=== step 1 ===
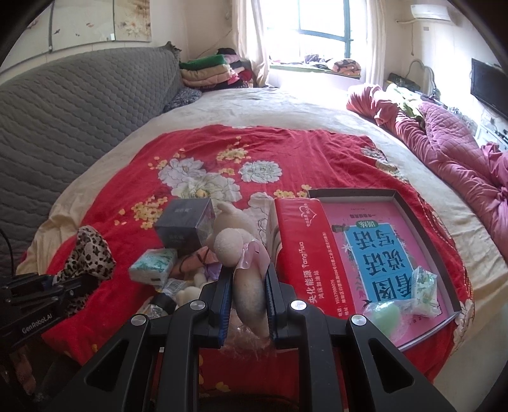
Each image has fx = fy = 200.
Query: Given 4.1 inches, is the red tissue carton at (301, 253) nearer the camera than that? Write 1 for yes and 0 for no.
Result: 0
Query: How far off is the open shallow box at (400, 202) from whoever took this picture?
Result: About 13.3 inches
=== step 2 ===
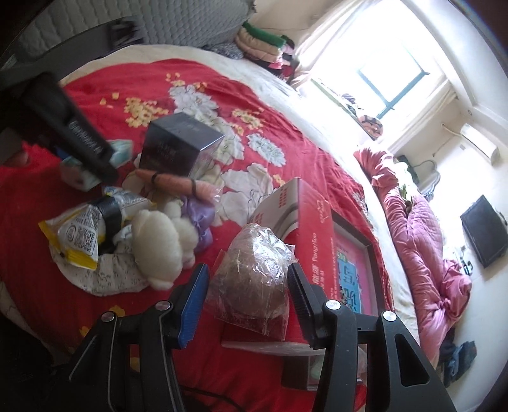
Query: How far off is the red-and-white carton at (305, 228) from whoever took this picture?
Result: About 6.8 inches
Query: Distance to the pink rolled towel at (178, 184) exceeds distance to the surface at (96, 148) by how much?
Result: About 3.4 inches
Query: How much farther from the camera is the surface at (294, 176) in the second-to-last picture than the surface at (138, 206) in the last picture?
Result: 11.5 inches
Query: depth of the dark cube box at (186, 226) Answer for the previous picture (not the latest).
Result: About 10.4 inches
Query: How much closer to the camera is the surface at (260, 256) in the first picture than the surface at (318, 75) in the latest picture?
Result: 93.2 inches
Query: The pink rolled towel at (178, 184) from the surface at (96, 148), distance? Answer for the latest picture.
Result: About 3.7 inches
